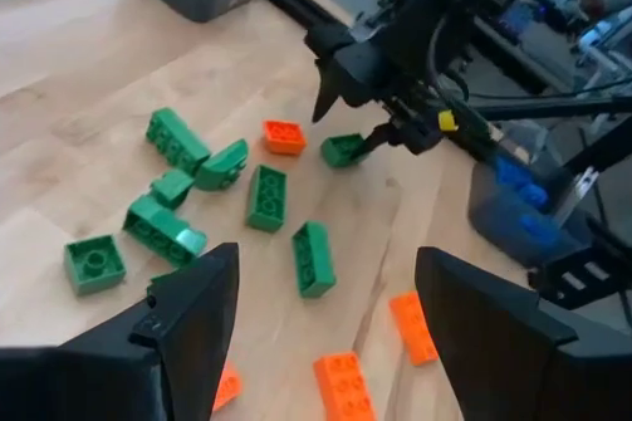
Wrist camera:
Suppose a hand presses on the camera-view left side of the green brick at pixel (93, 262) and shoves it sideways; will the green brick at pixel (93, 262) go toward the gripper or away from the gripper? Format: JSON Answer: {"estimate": "toward the gripper"}
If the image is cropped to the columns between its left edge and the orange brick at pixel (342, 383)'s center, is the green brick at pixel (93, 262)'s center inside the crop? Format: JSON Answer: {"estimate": "yes"}
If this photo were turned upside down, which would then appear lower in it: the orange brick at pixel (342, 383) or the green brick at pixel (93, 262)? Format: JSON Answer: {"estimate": "the green brick"}
